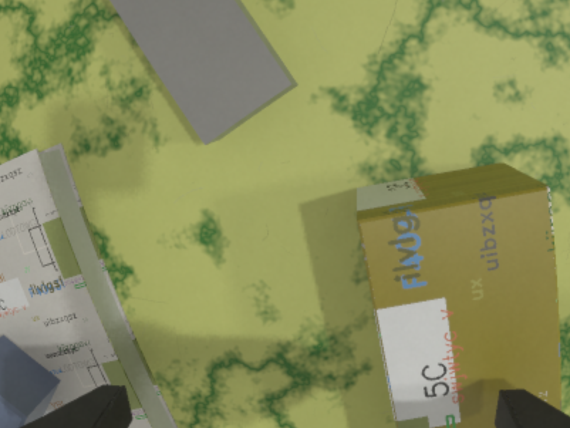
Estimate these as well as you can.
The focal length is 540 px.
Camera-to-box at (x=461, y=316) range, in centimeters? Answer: 14.6
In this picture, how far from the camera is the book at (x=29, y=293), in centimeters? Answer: 19.9
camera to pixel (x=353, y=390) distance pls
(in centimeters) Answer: 21.2
